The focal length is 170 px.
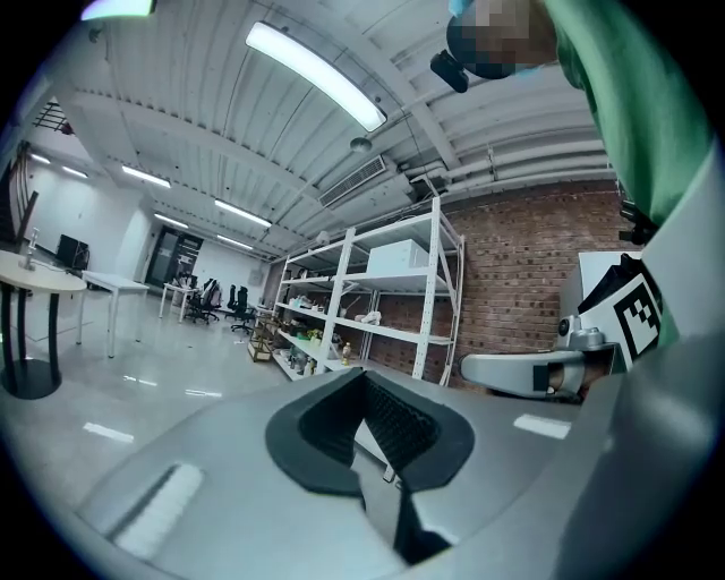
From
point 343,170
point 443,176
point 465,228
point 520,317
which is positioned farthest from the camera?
point 343,170

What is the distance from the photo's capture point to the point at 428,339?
933mm

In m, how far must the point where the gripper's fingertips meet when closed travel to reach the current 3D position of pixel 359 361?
1.801

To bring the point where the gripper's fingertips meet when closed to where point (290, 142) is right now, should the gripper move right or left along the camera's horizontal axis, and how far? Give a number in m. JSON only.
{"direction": "left", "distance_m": 0.879}

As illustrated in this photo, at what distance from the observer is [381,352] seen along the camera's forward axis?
188.6 cm

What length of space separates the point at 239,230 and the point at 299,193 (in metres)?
3.693

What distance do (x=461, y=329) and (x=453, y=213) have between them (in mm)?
1242

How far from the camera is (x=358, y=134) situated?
147.8 centimetres

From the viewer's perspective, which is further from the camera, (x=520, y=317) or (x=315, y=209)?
(x=315, y=209)

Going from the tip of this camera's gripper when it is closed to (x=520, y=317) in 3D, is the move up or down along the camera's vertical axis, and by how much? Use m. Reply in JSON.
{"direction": "down", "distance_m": 0.181}

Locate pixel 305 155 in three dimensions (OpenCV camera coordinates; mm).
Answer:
(-732, -1733, 1847)

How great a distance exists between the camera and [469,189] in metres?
1.408

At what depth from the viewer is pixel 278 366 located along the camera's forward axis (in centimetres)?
245.1

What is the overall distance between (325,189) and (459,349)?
281.4 cm

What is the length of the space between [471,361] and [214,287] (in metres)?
5.176

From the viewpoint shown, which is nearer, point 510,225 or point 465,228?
point 510,225

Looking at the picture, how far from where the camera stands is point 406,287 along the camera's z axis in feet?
5.087

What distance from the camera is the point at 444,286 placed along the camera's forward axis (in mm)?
1247

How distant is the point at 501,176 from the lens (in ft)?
3.722

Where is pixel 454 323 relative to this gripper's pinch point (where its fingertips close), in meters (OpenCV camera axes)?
(0.778, 0.244, 1.212)

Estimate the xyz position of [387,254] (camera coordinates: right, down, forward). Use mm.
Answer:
(217, -278, 1373)

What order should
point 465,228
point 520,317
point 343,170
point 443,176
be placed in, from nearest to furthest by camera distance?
point 520,317
point 443,176
point 465,228
point 343,170

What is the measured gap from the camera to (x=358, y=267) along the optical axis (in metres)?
2.588

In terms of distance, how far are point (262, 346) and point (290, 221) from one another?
9.180ft

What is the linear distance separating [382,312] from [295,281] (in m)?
1.456

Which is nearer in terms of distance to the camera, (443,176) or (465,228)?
(443,176)

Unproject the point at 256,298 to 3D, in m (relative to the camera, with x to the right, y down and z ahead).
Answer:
(-3.983, 0.393, 5.911)
